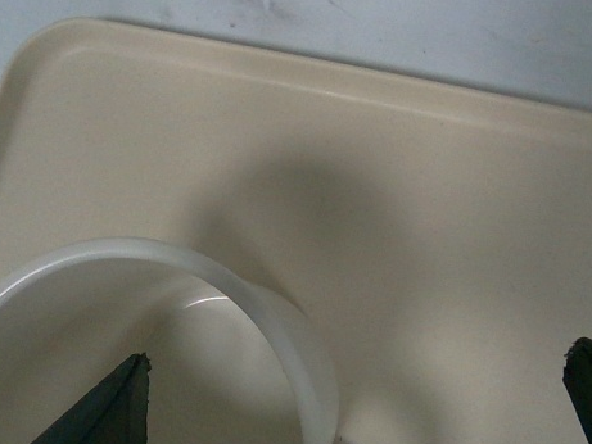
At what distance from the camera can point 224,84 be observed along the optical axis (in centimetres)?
21.3

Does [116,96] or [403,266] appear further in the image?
[116,96]

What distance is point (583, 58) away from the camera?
19.6cm

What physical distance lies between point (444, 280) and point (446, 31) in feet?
0.328

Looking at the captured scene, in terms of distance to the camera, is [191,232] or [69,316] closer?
[69,316]

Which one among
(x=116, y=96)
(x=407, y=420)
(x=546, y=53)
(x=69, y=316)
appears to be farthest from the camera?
(x=116, y=96)

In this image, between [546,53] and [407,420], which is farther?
[546,53]

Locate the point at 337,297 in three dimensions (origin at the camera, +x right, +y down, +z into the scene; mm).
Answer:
(15, 28, 189)

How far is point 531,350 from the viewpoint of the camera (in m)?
0.176

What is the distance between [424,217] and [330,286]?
0.142 ft

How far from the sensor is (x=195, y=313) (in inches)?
7.66

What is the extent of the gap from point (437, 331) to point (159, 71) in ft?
0.504

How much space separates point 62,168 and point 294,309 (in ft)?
0.380

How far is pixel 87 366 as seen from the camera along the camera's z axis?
16.7cm

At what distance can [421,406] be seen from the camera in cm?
17.8

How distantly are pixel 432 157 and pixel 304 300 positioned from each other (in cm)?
7.2

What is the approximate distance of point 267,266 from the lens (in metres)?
0.195

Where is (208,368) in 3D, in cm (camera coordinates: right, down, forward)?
(-3.3, 5.5, 19.0)

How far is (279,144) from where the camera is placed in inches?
8.04

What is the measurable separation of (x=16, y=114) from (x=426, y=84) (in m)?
0.173

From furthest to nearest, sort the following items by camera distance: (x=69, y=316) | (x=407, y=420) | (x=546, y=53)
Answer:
1. (x=546, y=53)
2. (x=407, y=420)
3. (x=69, y=316)

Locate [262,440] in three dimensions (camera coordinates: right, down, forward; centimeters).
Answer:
(-1.2, 7.9, 18.1)

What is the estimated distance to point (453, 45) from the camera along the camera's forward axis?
205 millimetres
